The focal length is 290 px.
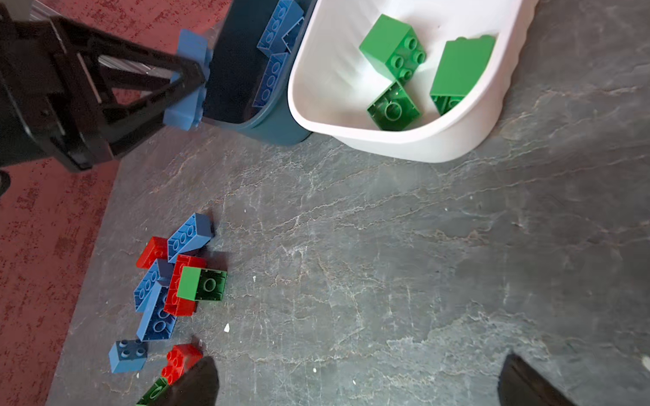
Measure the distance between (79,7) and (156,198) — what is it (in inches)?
17.10

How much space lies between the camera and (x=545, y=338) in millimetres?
145

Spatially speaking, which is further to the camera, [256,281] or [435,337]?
[256,281]

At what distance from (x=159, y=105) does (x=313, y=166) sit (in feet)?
0.446

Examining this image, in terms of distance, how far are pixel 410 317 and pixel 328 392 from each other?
8.8cm

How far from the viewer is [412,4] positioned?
265 mm

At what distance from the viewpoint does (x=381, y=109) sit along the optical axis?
22.6cm

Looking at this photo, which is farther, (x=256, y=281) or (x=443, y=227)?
(x=256, y=281)

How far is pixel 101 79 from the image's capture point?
198 millimetres

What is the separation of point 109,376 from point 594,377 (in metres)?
0.581

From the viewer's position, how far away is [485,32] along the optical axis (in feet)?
0.692

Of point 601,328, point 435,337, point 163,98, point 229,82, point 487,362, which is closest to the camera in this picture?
point 601,328

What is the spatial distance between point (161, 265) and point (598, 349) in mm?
445

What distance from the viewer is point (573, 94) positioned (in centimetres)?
16.6

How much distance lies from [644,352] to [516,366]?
105 millimetres

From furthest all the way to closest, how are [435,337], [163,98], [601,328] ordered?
[163,98]
[435,337]
[601,328]

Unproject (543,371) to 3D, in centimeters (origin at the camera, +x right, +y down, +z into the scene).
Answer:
(11.7, 8.5, 14.2)

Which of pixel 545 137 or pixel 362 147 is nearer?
pixel 545 137

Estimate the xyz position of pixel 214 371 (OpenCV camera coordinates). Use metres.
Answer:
(-0.036, 0.053, 0.099)

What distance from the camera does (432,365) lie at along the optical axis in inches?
7.02

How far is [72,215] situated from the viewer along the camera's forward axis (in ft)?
2.244

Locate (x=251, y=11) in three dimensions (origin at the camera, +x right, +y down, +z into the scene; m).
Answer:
(-0.089, -0.223, 0.377)

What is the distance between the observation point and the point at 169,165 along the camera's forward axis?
529mm
